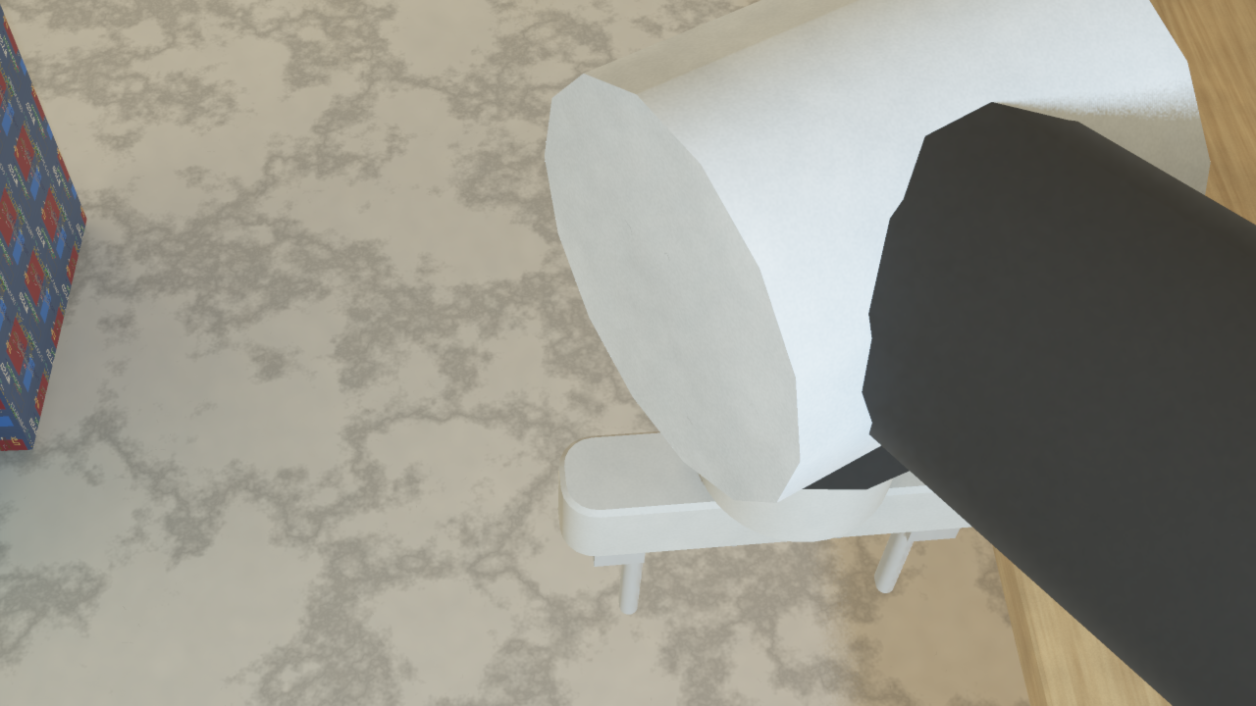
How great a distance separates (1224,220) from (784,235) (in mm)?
83

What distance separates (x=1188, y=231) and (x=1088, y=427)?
0.044 metres

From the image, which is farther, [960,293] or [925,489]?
[925,489]

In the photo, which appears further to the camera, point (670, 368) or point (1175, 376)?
point (670, 368)

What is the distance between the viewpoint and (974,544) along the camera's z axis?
1.496 m

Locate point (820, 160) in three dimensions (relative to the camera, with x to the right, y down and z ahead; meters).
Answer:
(0.039, -0.039, 0.304)

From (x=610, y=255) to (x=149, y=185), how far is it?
5.137 feet

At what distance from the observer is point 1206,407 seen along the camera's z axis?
253 millimetres

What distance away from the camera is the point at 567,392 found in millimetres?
1615

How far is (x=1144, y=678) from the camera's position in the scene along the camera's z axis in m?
0.275

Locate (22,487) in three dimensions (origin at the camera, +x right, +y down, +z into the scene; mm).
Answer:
(-619, 138, 1538)

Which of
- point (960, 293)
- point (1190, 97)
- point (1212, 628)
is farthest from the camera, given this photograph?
point (1190, 97)

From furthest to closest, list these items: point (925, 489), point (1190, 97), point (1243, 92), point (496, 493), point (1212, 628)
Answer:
point (496, 493), point (1243, 92), point (925, 489), point (1190, 97), point (1212, 628)

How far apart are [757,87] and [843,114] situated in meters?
0.019

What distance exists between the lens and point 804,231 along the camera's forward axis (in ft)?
0.980

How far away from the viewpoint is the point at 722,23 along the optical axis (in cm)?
33.7

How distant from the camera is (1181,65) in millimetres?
332

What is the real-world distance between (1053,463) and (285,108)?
173.3 cm

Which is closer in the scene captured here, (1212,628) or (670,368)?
(1212,628)

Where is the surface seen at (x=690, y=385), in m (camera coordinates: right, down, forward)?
(0.015, 0.008, 0.353)

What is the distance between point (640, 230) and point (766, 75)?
1.87 inches

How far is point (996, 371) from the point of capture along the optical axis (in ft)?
0.924

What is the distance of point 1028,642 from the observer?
0.742 m
